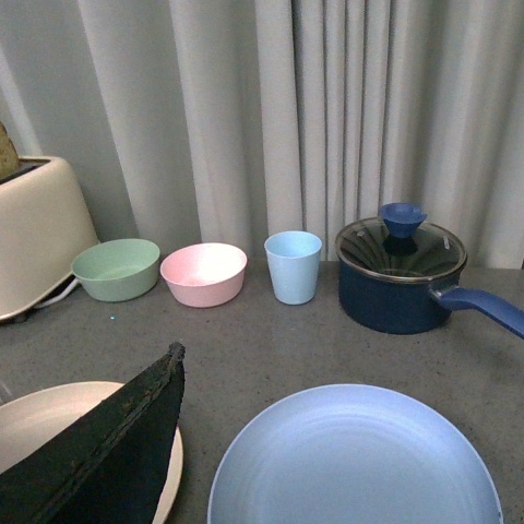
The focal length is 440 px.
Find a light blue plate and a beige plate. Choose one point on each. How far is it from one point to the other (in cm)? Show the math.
Light blue plate: at (352, 460), depth ~ 38.2 cm
Beige plate: at (40, 427), depth ~ 39.8 cm
Difference in the image plane ~ 28.7 cm
Depth difference = 39.8 - 38.2 = 1.6 cm
Straight-line distance = sqrt(difference in the image plane**2 + depth difference**2) = sqrt(28.7**2 + 1.6**2) = 28.7 cm
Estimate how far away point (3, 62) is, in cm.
55.8
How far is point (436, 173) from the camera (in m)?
0.640
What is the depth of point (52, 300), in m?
0.584
